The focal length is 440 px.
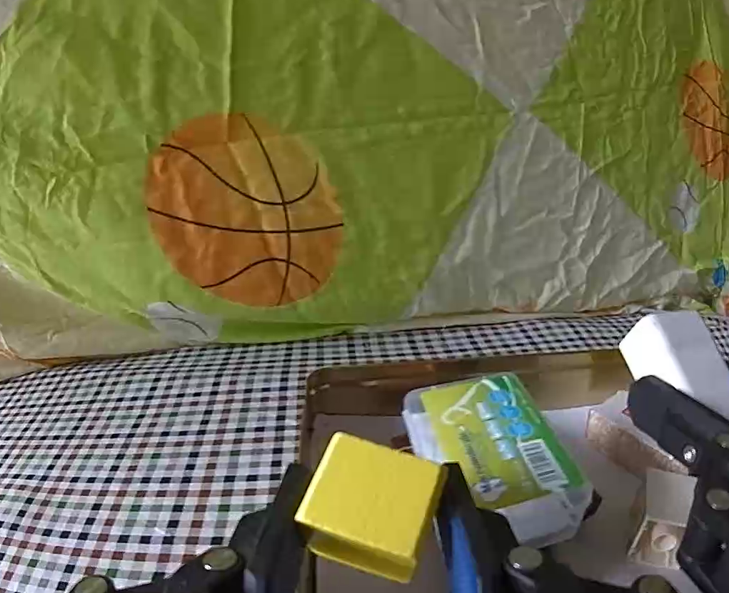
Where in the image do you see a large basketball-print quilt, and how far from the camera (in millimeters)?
(243, 128), 306 millimeters

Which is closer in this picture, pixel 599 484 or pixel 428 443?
pixel 428 443

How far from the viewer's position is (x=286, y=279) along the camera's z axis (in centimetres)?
34.9

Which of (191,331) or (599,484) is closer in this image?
(599,484)

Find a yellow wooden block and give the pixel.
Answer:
(371, 506)

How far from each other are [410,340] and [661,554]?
0.941 ft

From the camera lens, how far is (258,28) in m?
0.283

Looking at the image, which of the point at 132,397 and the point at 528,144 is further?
the point at 528,144

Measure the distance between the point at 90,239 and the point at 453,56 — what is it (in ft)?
1.077

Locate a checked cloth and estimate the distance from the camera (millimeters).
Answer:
(28, 471), 220 millimeters

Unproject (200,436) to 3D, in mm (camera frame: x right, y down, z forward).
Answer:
(-111, 91, 269)

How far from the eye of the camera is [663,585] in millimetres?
53

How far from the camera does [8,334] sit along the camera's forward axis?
319 mm

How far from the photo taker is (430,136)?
0.339 metres

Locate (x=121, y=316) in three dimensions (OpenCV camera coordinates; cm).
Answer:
(-21.7, 1.0, 34.7)

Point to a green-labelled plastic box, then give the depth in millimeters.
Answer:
(500,449), 139 millimeters

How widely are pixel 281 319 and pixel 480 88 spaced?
0.859ft

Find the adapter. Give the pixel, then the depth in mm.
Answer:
(682, 360), 115 mm

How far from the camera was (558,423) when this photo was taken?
0.260 meters

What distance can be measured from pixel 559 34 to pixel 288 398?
0.406m

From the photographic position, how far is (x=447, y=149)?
34.6 centimetres

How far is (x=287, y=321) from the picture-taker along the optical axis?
1.259 feet
